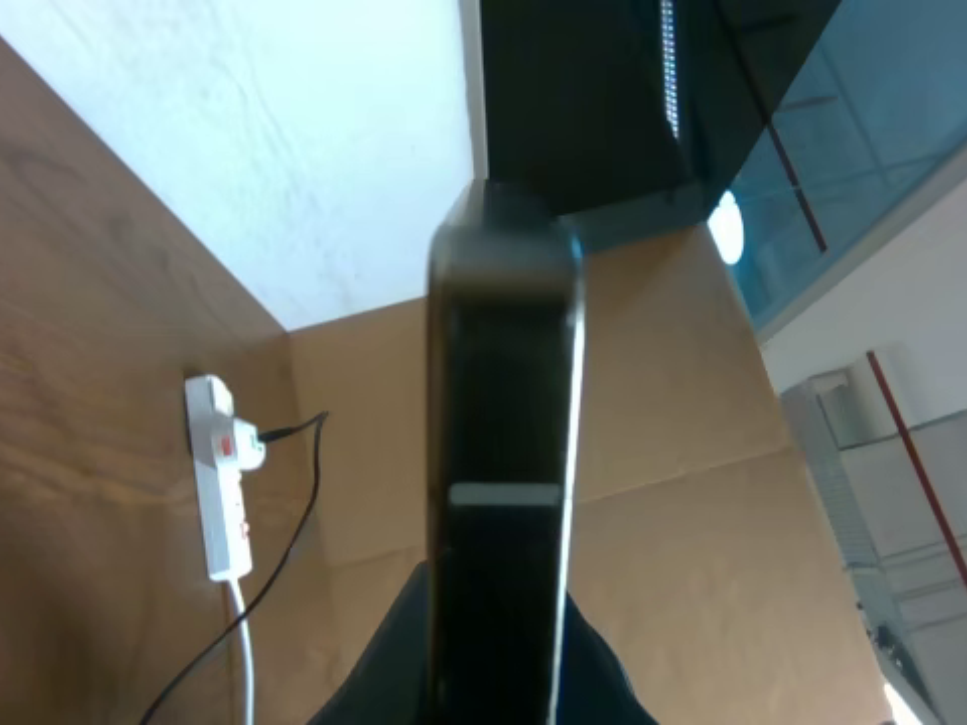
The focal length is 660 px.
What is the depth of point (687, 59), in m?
0.770
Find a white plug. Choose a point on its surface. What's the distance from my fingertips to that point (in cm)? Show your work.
Where the fingertips would meet: pixel (482, 594), depth ≈ 9.5 cm
White plug: pixel (230, 452), depth ≈ 64.1 cm
Forward = object depth - fingertip depth = 64.1 - 9.5 = 54.6 cm
Right of the fingertips ≈ -25.2 cm
Down from the fingertips ≈ 5.4 cm
Total distance = √(forward² + right² + down²) = √(54.6² + (-25.2)² + 5.4²) = 60.4 cm
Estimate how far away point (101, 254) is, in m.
0.566
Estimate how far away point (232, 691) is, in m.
0.617
